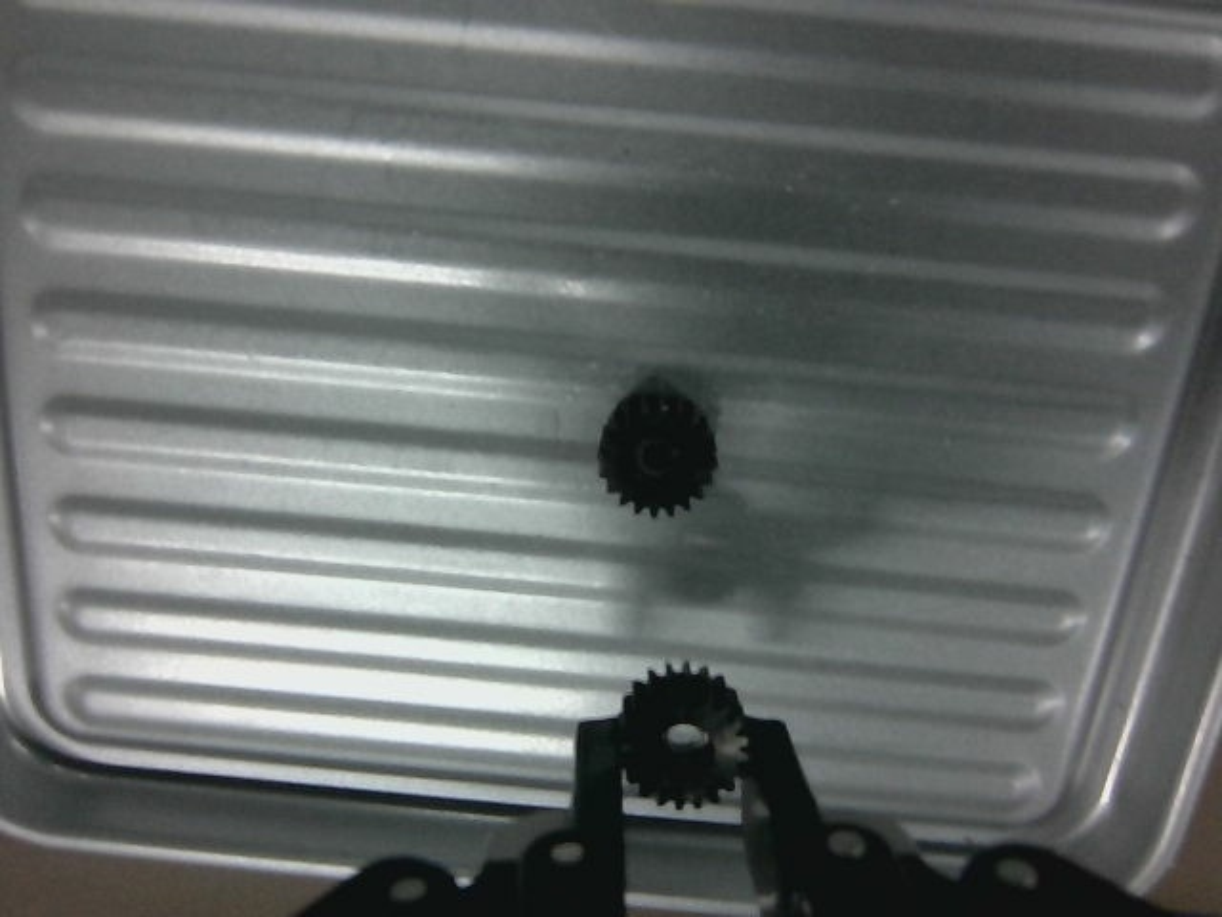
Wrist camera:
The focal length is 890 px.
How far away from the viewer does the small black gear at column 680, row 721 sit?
0.148 m
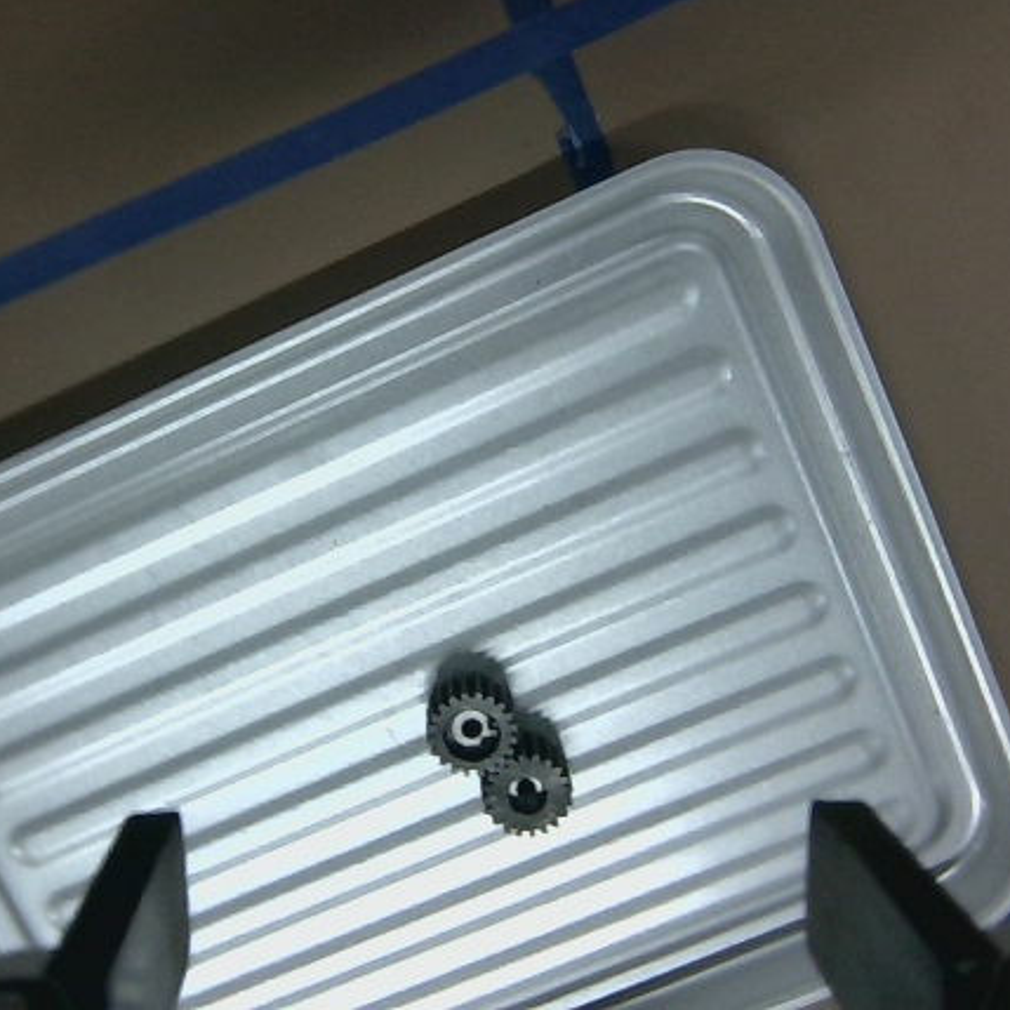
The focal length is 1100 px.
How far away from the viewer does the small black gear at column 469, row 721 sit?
0.259 m
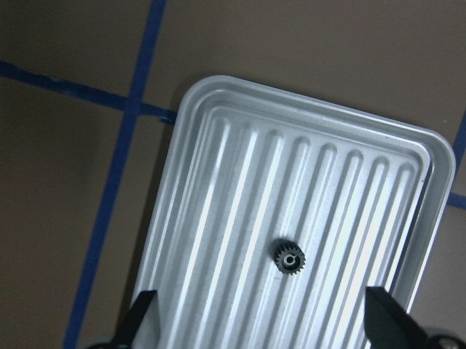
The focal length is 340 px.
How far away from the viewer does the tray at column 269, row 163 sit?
0.245 m
